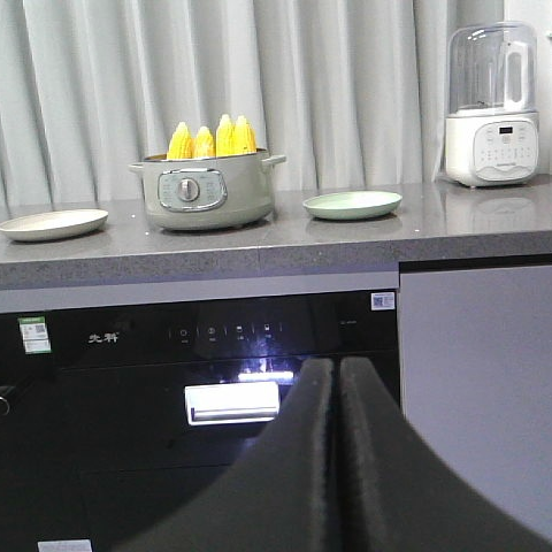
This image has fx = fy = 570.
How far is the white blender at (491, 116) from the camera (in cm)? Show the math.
True size ≈ 36.9 cm
Edges: (491, 24), (491, 185)
Size in pixels = 185 − 24 = 161 px
Distance = focal length × true size ÷ size in pixels = 570 × 36.9 ÷ 161 = 130.6 cm
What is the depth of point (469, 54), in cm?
135.5
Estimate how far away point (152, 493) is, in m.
1.053
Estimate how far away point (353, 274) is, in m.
0.947
